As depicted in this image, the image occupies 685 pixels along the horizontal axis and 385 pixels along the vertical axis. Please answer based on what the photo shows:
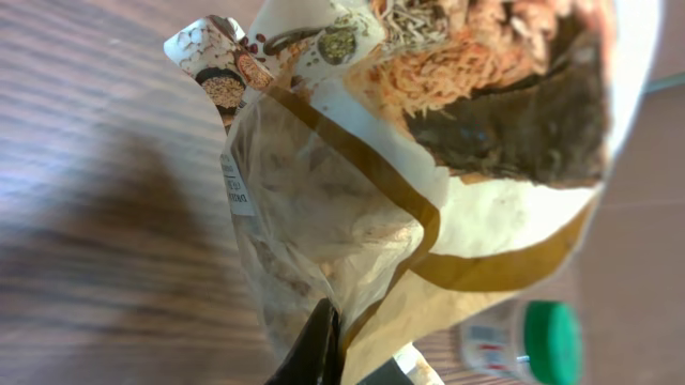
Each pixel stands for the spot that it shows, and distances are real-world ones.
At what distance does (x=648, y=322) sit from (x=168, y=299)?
732 millimetres

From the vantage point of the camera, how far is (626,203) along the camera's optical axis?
624 mm

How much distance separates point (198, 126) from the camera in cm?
18.7

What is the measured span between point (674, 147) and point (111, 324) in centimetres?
83.1

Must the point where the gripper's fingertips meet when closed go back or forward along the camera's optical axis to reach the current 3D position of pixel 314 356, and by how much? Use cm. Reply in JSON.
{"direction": "back", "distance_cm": 3.1}

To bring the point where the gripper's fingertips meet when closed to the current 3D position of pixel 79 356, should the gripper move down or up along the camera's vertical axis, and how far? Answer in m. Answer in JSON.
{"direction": "down", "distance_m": 0.031}

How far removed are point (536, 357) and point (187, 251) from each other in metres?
0.278

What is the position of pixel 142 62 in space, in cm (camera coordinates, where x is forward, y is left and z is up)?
(17.3, 9.9, 6.5)

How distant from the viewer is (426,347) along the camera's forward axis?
28.8 centimetres

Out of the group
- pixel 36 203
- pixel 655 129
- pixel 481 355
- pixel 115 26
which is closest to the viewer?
pixel 36 203

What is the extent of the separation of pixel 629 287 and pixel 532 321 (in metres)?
0.456

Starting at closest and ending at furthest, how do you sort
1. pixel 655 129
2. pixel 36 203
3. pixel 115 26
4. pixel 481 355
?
pixel 36 203, pixel 115 26, pixel 481 355, pixel 655 129

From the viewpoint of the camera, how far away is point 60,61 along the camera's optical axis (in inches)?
5.88

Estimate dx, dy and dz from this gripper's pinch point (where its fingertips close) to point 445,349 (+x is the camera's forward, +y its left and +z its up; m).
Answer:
(0.209, -0.094, -0.105)

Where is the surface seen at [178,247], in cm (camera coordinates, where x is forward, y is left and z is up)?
(16.9, 7.9, -2.8)

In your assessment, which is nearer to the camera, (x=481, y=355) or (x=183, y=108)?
(x=183, y=108)

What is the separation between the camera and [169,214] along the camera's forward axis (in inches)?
6.64

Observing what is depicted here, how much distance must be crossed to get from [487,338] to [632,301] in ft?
1.530

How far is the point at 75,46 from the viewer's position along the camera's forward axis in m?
0.154

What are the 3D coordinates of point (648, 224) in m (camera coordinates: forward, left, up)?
(0.599, -0.537, -0.057)

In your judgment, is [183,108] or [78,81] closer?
[78,81]

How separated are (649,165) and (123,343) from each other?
81.0 cm

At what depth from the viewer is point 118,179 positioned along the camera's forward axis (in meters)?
0.156

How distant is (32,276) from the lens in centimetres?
13.1

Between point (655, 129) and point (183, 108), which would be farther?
point (655, 129)

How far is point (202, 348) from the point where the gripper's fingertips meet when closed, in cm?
10.7

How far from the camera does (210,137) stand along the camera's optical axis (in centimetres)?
19.0
